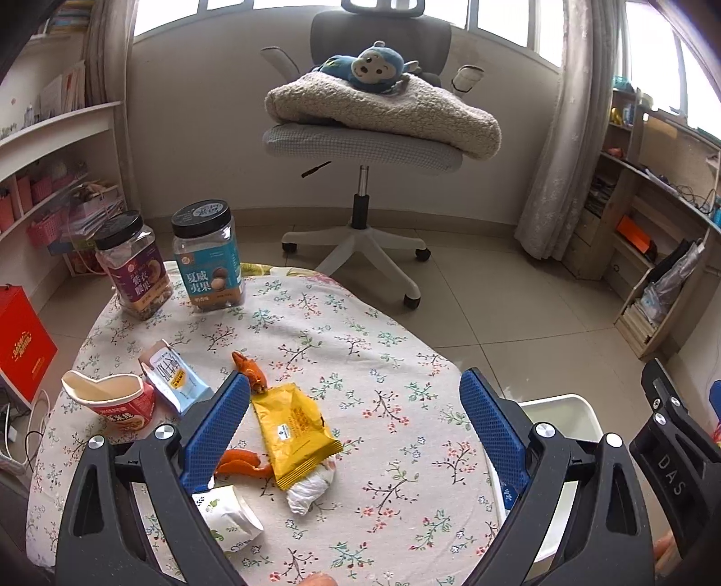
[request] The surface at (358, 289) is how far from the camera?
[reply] About 920 mm from the camera.
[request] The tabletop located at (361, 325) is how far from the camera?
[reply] About 457 mm from the camera.
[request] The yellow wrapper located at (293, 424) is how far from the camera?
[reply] About 271 mm from the camera.
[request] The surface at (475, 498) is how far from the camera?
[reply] About 222 mm from the camera.
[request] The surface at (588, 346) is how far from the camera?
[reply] About 775 mm from the camera.
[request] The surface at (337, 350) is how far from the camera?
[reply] About 373 mm from the camera.
